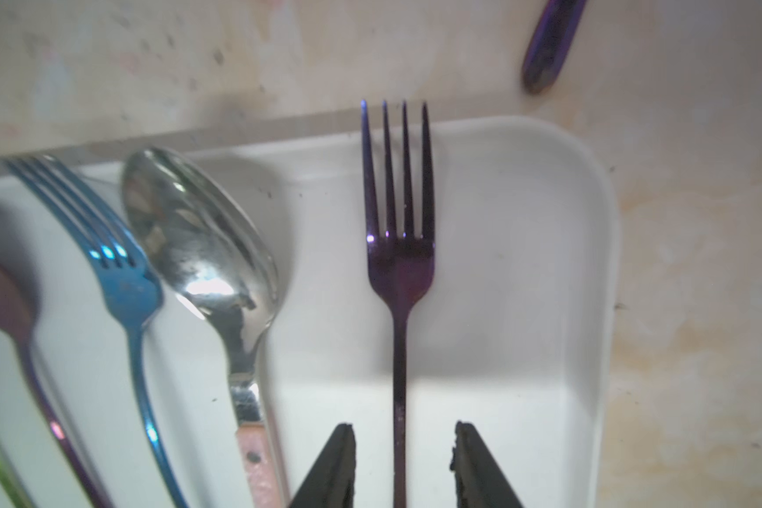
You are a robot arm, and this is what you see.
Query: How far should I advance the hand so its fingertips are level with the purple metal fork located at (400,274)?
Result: 25 millimetres
